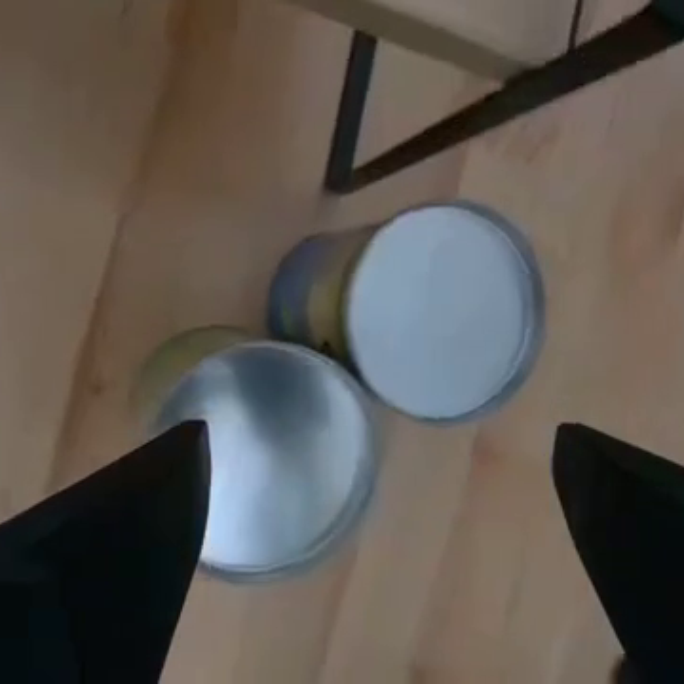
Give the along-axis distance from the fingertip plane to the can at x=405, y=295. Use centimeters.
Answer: 8
